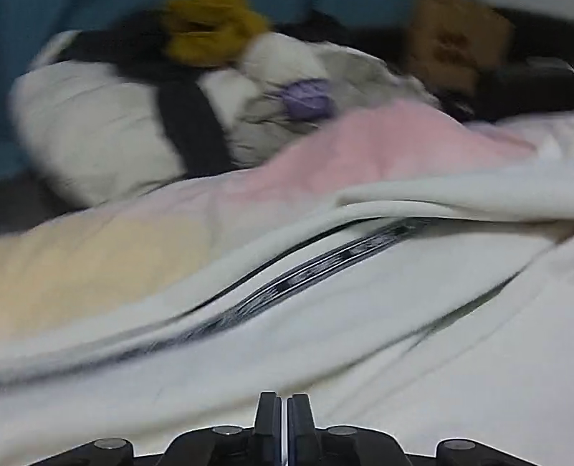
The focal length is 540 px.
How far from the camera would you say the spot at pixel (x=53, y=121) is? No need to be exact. 98 centimeters, roughly.
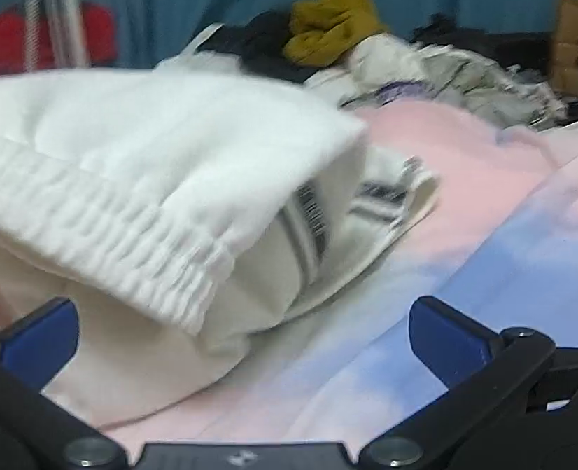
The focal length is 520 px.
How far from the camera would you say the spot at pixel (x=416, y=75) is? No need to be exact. 95 centimeters, roughly.
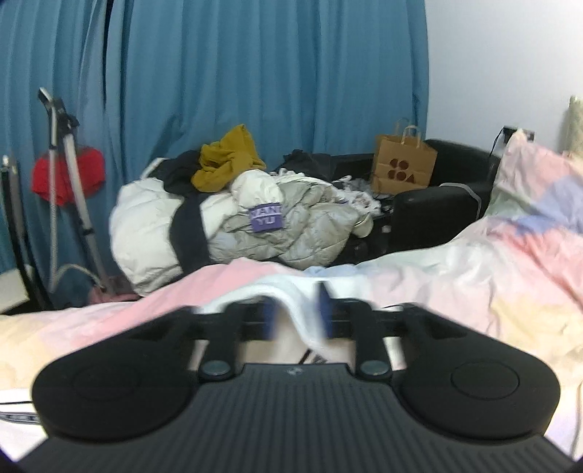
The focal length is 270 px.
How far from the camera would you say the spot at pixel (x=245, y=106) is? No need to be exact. 116 centimeters, roughly.
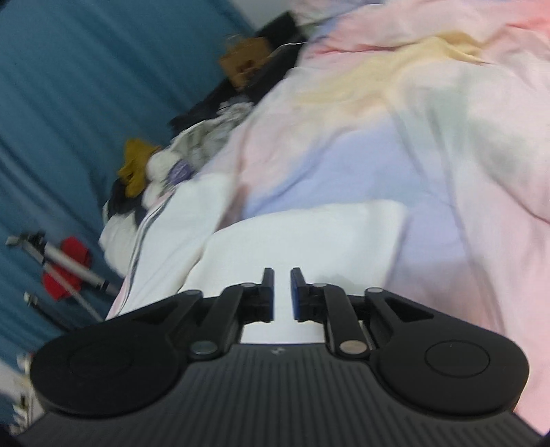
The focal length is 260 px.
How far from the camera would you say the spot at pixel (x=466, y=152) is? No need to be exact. 22 centimeters, roughly.
